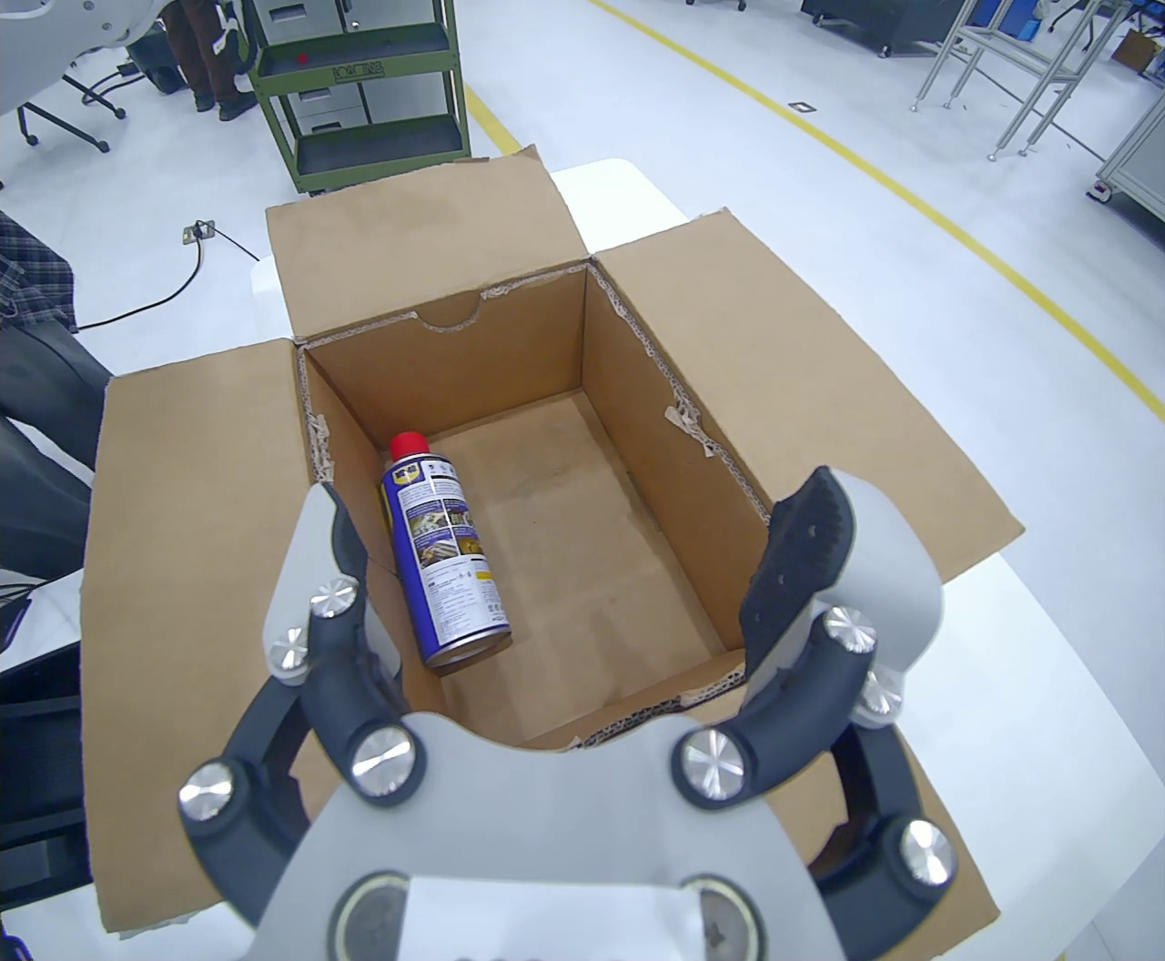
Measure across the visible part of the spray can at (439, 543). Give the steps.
Physical size ≈ 6.1 cm
Edge pixels: (397, 559), (476, 531)
Apparent size = √((476 - 397)² + (559 - 531)²) = 84 px
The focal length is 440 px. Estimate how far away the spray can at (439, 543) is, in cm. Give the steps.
Depth = focal length · physical size / apparent size = 440 · 6.1 / 84 = 32.0 cm
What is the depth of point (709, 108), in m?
2.19
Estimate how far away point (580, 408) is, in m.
0.46
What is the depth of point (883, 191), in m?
1.83
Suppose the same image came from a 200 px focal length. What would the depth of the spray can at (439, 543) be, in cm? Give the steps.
Depth = focal length · physical size / apparent size = 200 · 6.1 / 84 = 14.5 cm
